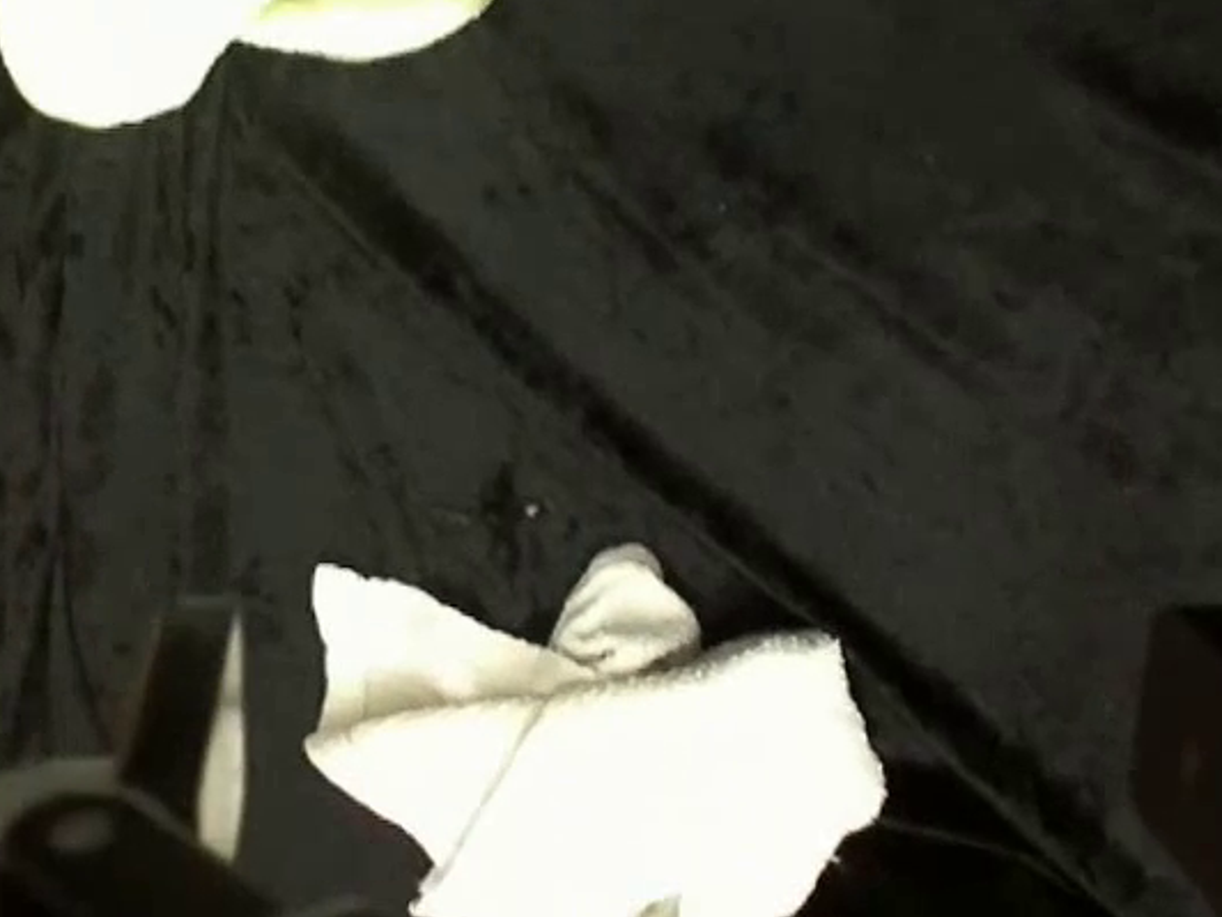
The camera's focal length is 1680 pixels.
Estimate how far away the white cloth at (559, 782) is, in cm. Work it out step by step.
Actual size ≈ 18.0 cm
Opposite edges: (353, 795), (878, 763)
Size in the image = √((878 - 353)² + (795 - 763)²) = 526 px
Depth = focal length · actual size / size in the image = 1680 · 18.0 / 526 = 57.5 cm
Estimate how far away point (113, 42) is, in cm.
51.8
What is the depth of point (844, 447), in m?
0.554
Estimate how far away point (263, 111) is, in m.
0.548
